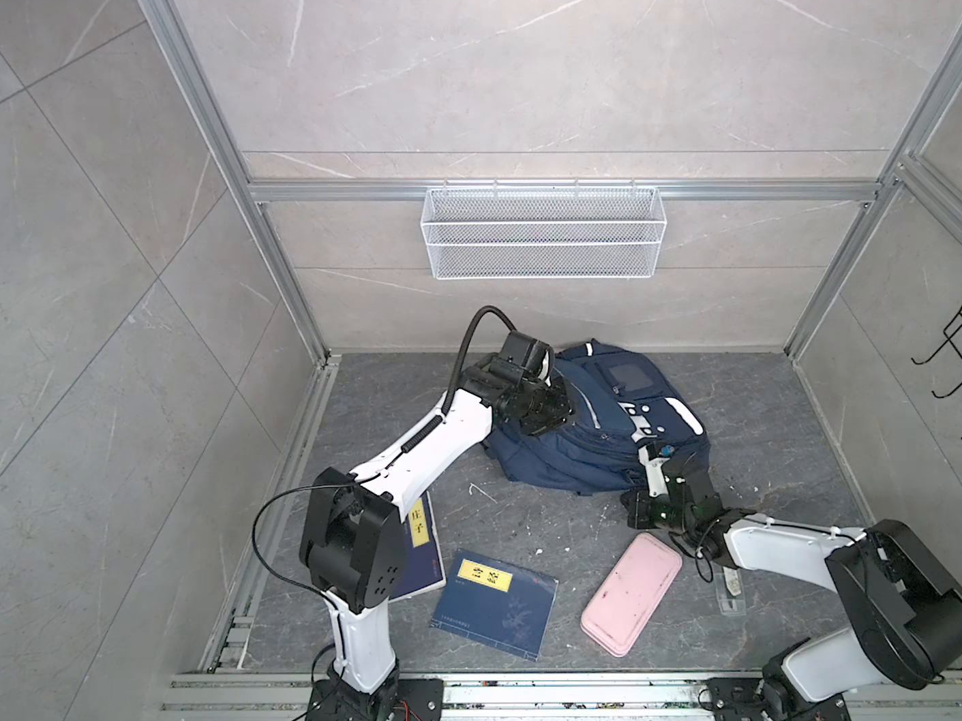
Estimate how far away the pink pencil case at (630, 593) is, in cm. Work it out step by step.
Real span ≈ 9.6 cm
Endpoints: (605, 577), (656, 609)
Apparent span = sqrt((656 - 605)^2 + (609 - 577)^2) = 60 px
Focal length ≈ 500 px
Depth = focal length * real span / apparent span = 500 * 9.6 / 60 = 80.0 cm
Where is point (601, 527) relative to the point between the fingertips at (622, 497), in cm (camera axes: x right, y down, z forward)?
-3.9, 5.9, 0.4
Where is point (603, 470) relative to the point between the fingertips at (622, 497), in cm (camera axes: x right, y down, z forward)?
-4.4, -5.7, -4.7
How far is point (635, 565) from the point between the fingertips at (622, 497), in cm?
12.7
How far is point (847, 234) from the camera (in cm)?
102.3
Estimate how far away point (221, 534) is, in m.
0.896
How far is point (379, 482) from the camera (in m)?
0.498
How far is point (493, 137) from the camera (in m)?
0.876
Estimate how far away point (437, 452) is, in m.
0.552
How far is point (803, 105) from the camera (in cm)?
84.4
